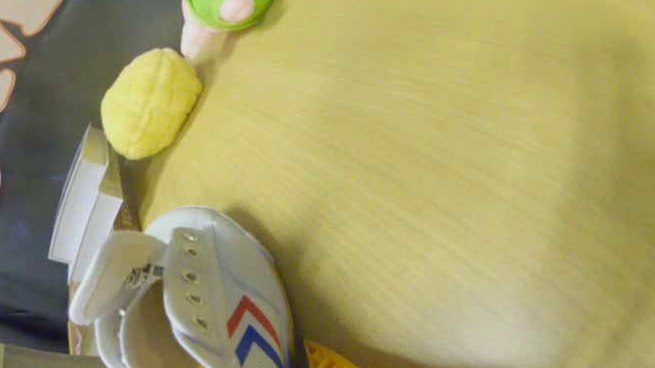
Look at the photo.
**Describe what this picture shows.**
A light wood-grain surface has a white shoe, a soft yellow object, a white box-like item and part of a green and pink object along its left side.

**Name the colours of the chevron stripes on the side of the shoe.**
Red and blue

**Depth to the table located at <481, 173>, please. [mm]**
The depth is 134 millimeters.

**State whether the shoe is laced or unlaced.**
Unlaced, with empty eyelets

